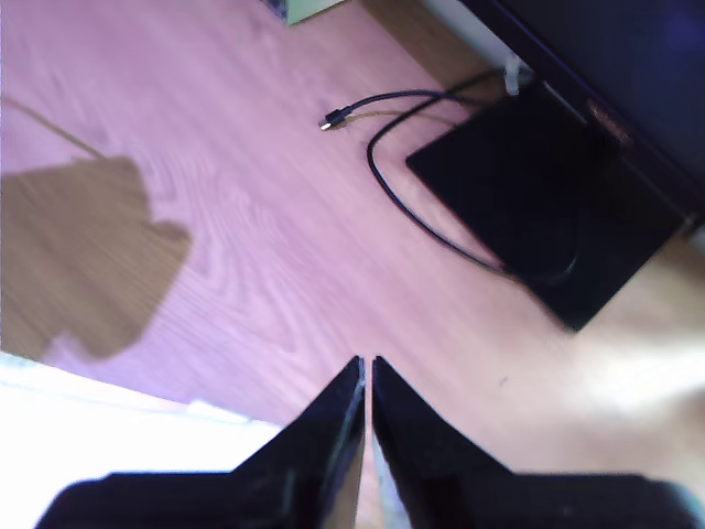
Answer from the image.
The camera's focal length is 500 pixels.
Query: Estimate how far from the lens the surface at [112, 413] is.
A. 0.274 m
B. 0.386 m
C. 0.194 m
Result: A
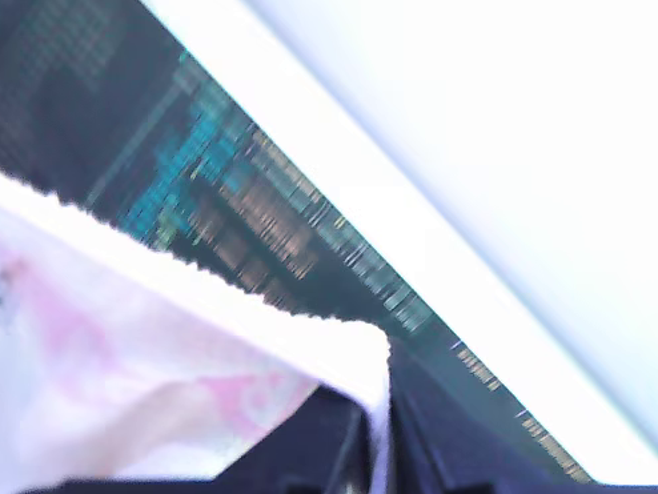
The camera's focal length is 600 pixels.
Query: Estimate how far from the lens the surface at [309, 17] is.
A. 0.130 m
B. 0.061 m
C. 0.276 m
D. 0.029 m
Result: C
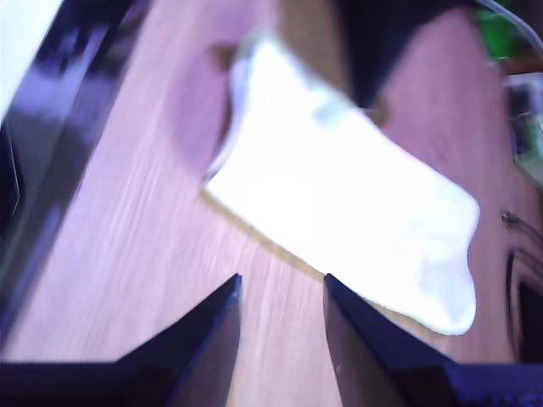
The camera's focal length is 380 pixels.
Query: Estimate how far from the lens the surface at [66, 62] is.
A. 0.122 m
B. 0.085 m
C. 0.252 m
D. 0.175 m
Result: D
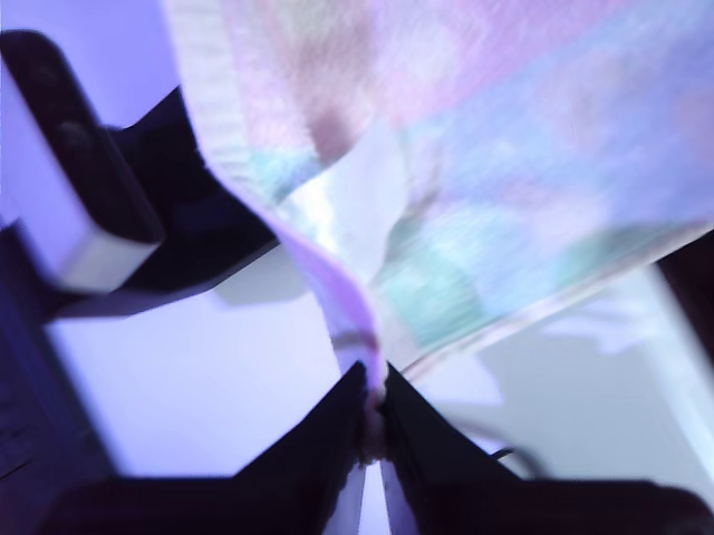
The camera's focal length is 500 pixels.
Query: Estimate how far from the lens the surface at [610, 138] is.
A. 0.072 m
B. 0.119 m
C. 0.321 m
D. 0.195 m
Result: D
